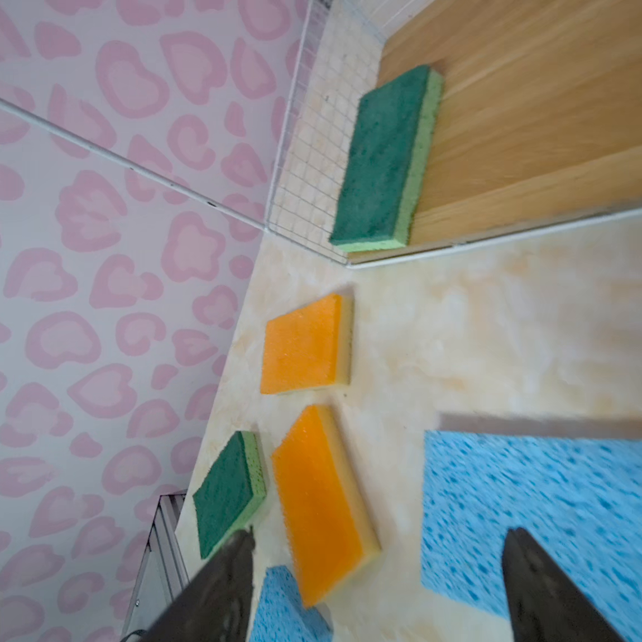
Q: If a robot that mixes up left and right were told to grab the one on the right in this view, which of the blue sponge at 600,496 or the green sponge at 399,108 would it grab?
A: the green sponge
Q: If someone wants the gripper to back off from the blue sponge at 600,496, which way, right or left, should they move it in the camera's view?
A: left
